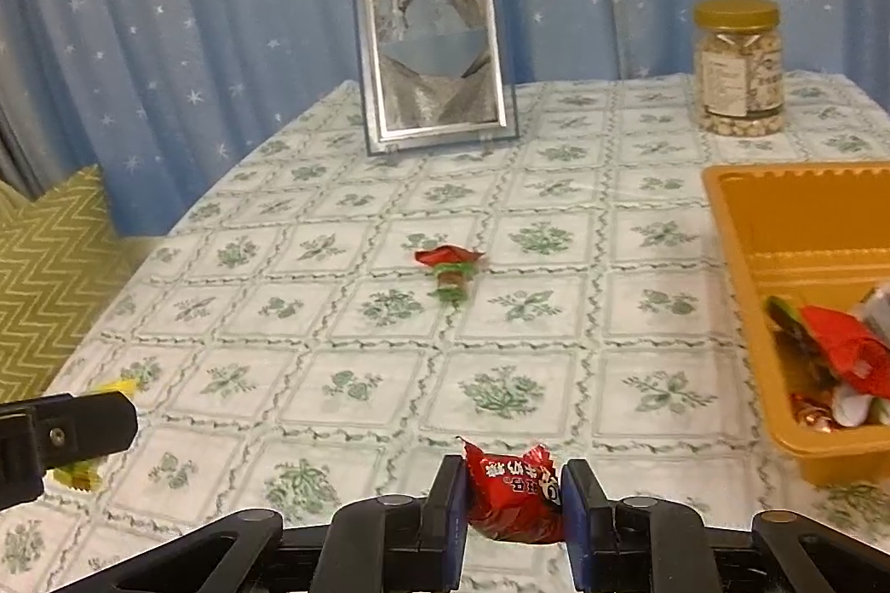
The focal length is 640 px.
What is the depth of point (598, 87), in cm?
82.3
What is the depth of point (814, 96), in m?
0.702
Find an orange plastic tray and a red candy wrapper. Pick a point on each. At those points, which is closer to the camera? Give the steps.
Orange plastic tray: at (816, 233), depth ≈ 44.0 cm
Red candy wrapper: at (513, 506), depth ≈ 12.9 cm
Comparison: 12.9 < 44.0
Closer to the camera: red candy wrapper
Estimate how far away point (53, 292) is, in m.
0.888
